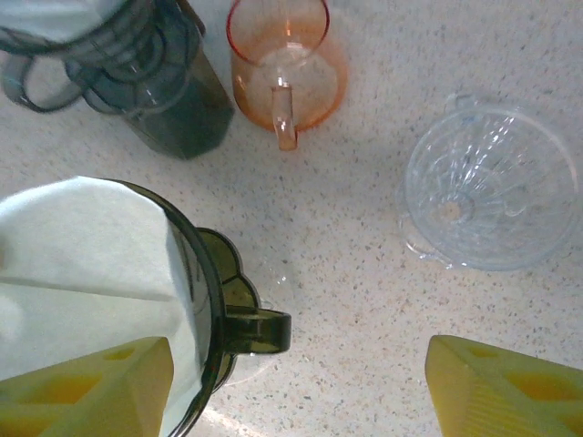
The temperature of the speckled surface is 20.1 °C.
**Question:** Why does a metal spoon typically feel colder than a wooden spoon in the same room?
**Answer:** Metal conducts heat away from the hand faster than wood does.

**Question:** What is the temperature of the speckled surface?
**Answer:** 20.1 °C

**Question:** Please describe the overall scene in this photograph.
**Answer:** Several translucent vessels with handles stand on a pale speckled surface, including a dark green one holding white paper, an orange-tinted one and a clear ridged one. A darker grey vessel is partly visible at the upper left. Two yellow gripper fingers appear at the lower corners.

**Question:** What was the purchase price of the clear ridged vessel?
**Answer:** The photo cannot show that.

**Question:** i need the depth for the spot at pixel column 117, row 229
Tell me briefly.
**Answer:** About 0.14 metres.

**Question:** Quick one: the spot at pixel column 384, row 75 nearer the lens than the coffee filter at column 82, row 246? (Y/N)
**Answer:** N

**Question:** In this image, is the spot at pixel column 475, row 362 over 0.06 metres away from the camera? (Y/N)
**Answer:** Y

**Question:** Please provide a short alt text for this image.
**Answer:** Translucent coffee-making vessels are seen from above on a speckled surface, between yellow gripper fingers.

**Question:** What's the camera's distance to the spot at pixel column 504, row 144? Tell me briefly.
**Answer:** About 0.24 metres from the camera.

